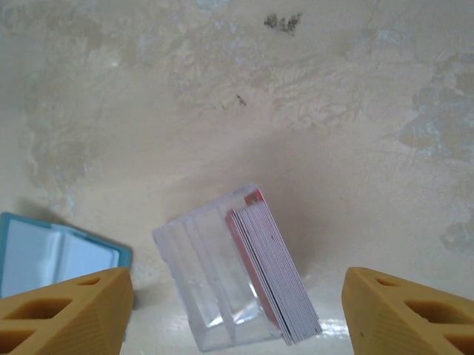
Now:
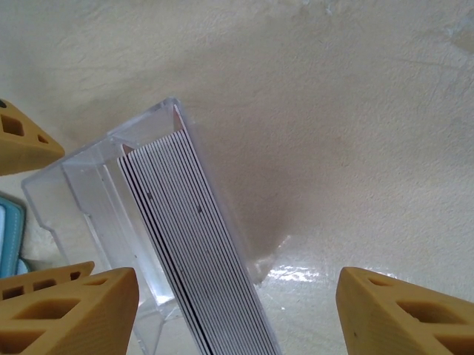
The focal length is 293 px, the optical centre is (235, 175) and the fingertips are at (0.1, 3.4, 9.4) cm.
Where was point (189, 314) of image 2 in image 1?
[275, 307]
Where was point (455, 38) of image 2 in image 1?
[400, 138]
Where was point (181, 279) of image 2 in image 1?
[269, 285]
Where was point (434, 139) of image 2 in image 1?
[399, 195]
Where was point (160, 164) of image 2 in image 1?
[253, 218]
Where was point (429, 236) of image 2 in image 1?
[406, 256]
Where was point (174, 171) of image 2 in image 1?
[260, 222]
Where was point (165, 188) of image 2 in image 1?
[256, 230]
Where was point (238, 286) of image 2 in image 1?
[299, 289]
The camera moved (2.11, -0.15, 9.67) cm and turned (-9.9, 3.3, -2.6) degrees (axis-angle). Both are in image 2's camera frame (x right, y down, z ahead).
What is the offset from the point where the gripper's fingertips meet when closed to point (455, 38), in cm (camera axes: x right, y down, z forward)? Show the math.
Same point in image 1: (400, 138)
Lens distortion: small
Corrected for the turn = (400, 138) rotated by (9.9, -3.3, 2.6) degrees = (386, 94)
Shift in x = 386 − 455 = -69 px
Pixels from centre = 386 − 235 = 151 px
Depth = (focal length × move right − pixels from centre × move ahead) / shift = (293 × 2.11 − 151 × 9.67) / (-69) = (618.23 − 1460.17) / (-69) = -841.94 / (-69) = 12.2 cm
Right of the camera ≈ 9.3 cm
Down from the camera ≈ -5.8 cm
Offset = (right, down, depth) − fingertips = (9.3, -5.8, 12.2) − (0.1, 3.4, 9.4) = (9.2, -9.2, 2.8) cm
Between the fingers? no
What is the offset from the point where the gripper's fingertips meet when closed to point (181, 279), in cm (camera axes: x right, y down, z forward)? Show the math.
Same point in image 1: (269, 285)
Lens distortion: small
Corrected for the turn = (269, 285) rotated by (9.9, -3.3, 2.6) degrees = (247, 231)
Shift in x = 247 − 181 = 66 px
Pixels from centre = 247 − 235 = 12 px
Depth = (focal length × move right − pixels from centre × move ahead) / shift = (293 × 2.11 − 12 × 9.67) / 66 = (618.23 − 116.04) / 66 = 502.19 / 66 = 7.6 cm
Right of the camera = (x − centre x) × depth / focal length = (181 − 235) × 7.6 / 293 = -1.4 cm
Down from the camera = (y − centre y) × depth / focal length = (279 − 175) × 7.6 / 293 = 2.7 cm
Offset = (right, down, depth) − fingertips = (-1.4, 2.7, 7.6) − (0.1, 3.4, 9.4) = (-1.5, -0.7, -1.8) cm
Between the fingers? maybe
